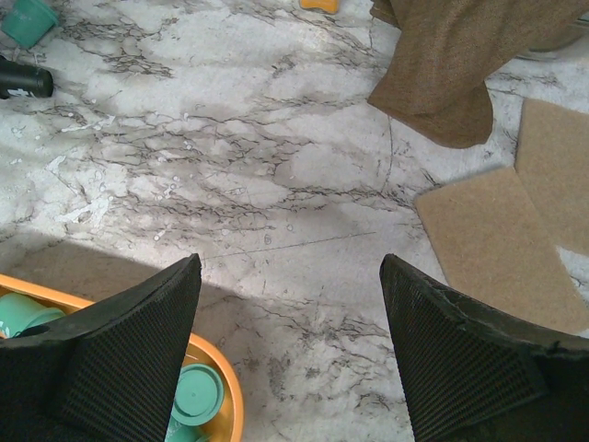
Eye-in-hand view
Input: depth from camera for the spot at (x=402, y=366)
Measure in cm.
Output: Around 12.0 cm
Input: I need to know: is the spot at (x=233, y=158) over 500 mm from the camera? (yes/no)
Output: No
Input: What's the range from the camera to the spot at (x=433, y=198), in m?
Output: Around 0.321 m
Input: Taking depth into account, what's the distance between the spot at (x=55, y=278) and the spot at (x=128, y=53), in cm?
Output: Around 22.2 cm
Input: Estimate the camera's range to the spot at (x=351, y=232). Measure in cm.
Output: Around 31.5 cm
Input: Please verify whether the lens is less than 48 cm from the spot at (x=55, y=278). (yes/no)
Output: Yes
